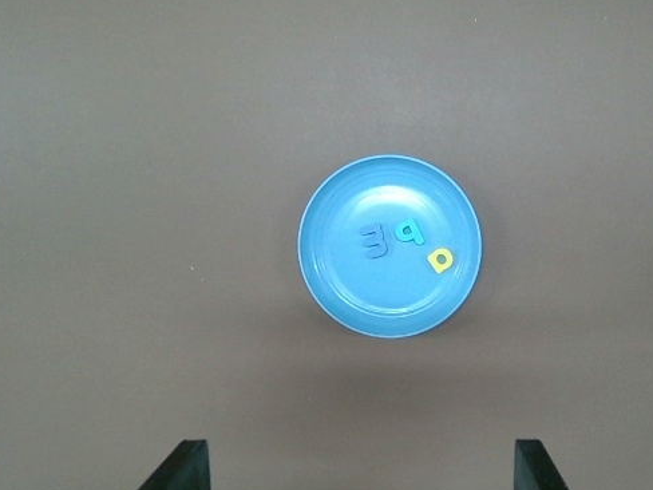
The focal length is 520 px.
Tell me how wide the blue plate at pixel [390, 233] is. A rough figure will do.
19 cm
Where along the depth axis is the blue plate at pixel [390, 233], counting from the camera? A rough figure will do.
57 cm
